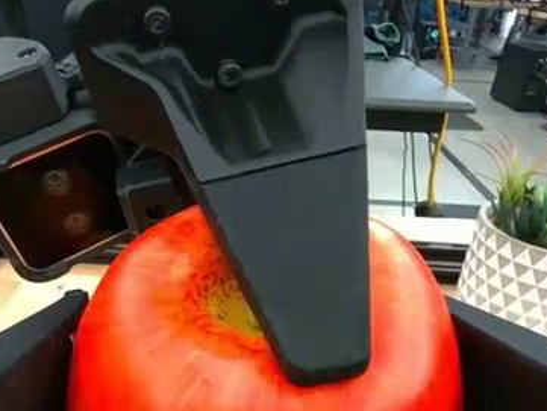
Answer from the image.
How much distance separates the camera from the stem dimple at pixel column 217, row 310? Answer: Looks like 8.1 centimeters.
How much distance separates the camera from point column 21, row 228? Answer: Looks like 14.7 centimeters.
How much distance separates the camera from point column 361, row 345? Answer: Looks like 7.4 centimeters.
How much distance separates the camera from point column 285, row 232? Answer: Looks like 8.1 centimeters.
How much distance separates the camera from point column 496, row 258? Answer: Looks like 51.1 centimeters.
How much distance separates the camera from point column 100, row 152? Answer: Looks like 15.7 centimeters.
